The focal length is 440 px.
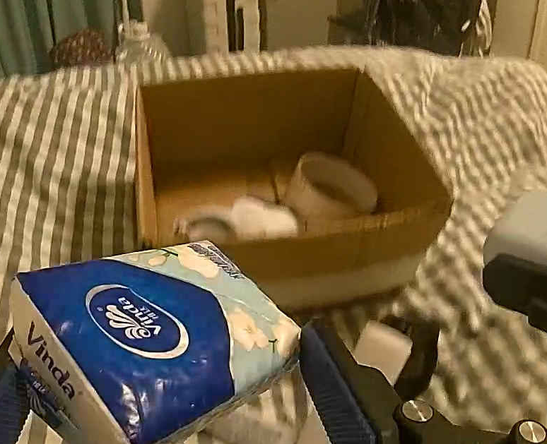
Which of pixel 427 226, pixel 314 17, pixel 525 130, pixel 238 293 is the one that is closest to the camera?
pixel 238 293

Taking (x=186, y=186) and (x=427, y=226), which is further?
(x=186, y=186)

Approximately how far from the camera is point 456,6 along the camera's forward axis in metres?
1.288

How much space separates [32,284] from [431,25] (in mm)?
1561

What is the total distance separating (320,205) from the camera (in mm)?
363

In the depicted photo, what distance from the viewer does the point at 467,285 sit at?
34.1 centimetres

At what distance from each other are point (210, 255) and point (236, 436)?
0.179 m

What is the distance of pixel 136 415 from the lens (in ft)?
0.240

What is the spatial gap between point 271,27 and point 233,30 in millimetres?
201

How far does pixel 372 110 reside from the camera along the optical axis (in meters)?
0.397

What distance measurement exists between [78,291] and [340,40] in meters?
1.813

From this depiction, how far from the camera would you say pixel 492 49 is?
2.582 metres

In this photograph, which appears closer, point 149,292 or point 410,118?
point 149,292

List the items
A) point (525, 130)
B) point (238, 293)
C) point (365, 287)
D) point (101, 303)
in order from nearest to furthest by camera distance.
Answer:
point (101, 303)
point (238, 293)
point (365, 287)
point (525, 130)

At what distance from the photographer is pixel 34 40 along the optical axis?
1.909 metres

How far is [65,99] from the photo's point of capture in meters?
0.406

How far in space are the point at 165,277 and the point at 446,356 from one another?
0.885ft

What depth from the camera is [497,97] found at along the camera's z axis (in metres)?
0.502

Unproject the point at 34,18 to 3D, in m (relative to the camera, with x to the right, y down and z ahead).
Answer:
(-1.197, -1.082, 1.837)

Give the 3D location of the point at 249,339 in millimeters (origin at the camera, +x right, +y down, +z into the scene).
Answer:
(-5, 29, 104)

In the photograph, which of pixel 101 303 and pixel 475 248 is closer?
pixel 101 303

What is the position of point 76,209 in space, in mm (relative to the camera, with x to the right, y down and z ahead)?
(-177, -11, 364)

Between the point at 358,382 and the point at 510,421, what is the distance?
221 millimetres
